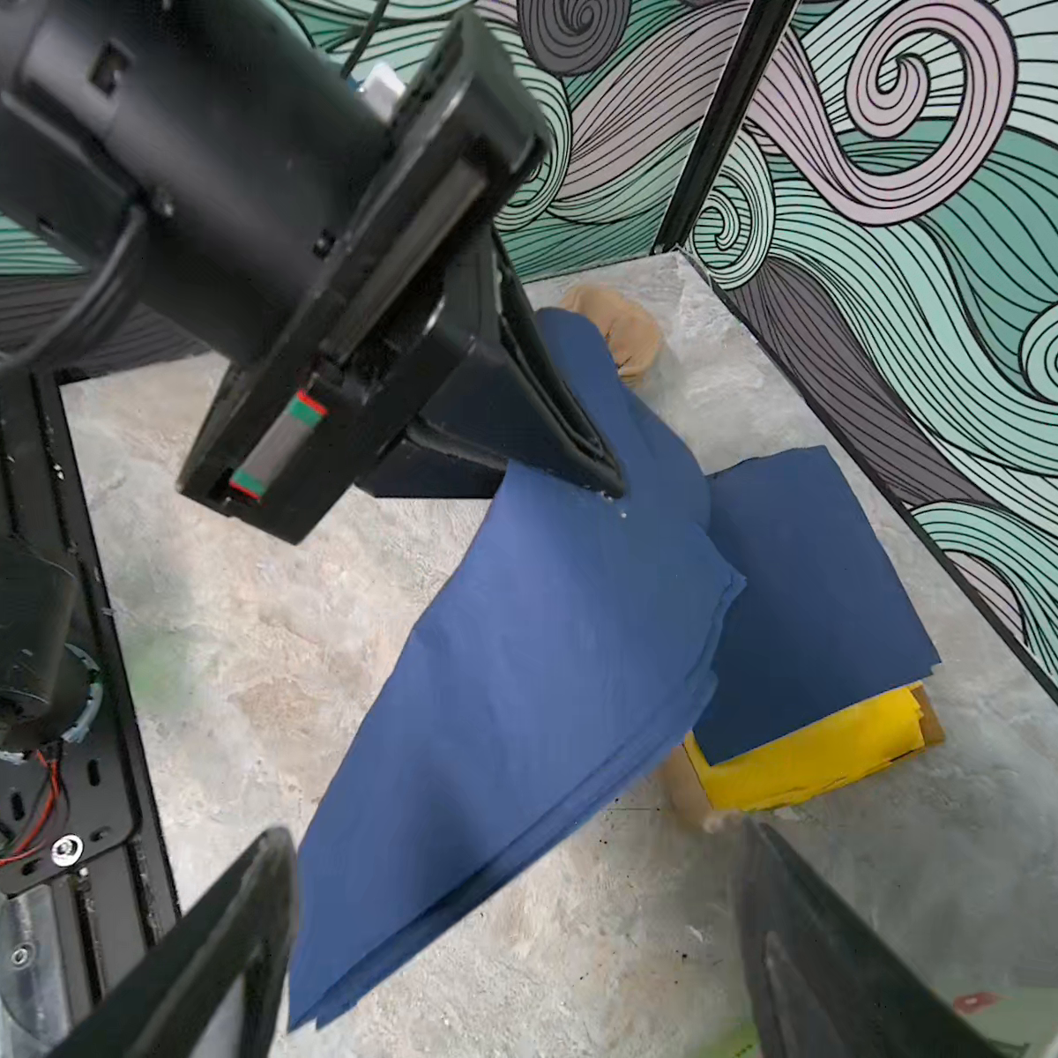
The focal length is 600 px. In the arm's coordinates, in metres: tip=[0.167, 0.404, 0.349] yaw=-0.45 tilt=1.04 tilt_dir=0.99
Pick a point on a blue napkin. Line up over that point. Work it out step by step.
Blue napkin: pixel (538, 641)
Where the gripper would land: (462, 879)
Gap right in the image ≈ 0.014 m
Gap up in the image ≈ 0.046 m
Image right, in the arm's axes = (cos(yaw), sin(yaw)) = (cos(-0.45), sin(-0.45)) = (0.900, -0.435)
Image up, in the arm's axes = (-sin(yaw), cos(yaw)) = (0.435, 0.900)
Move = gap right × image right + gap up × image up = 0.014 × (0.900, -0.435) + 0.046 × (0.435, 0.900) = (0.033, 0.035) m
Target = tip + move = (0.167, 0.404) + (0.033, 0.035) = (0.200, 0.439) m
Distance to move = √(0.033² + 0.035²) = 0.048 m
Lined up already (within 0.02 m)? 0.048 ≥ 0.02, so no
